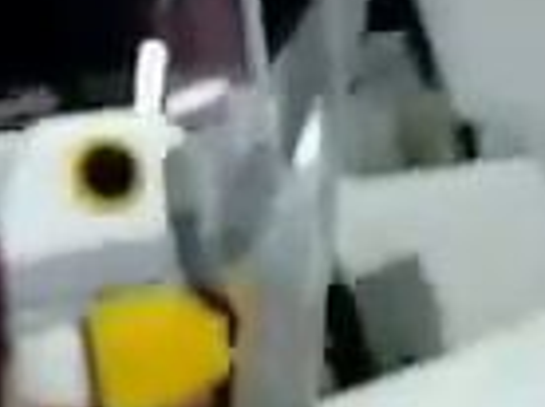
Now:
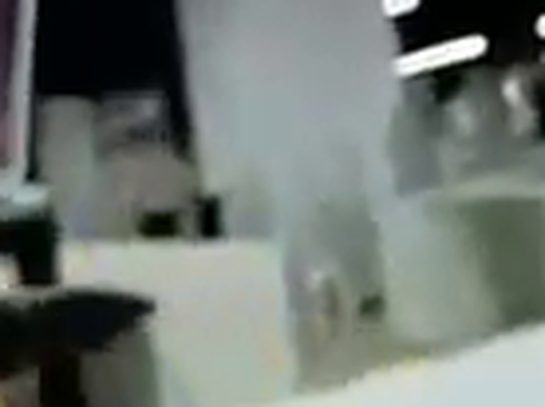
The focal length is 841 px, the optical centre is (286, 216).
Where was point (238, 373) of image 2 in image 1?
[516, 289]
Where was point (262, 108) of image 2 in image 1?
[497, 25]
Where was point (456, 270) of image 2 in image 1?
out of view
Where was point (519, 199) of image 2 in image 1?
out of view
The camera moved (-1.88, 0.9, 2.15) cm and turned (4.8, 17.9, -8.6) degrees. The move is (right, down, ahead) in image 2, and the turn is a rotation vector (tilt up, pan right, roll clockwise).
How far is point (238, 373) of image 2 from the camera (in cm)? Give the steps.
Match in image 1: (516, 289)
Lens distortion: too large to triangulate
Depth by eye ≈ 206.2 cm
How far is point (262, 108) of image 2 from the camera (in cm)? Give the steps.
Match in image 1: (497, 25)
Lens distortion: too large to triangulate
Depth by eye ≈ 444.5 cm
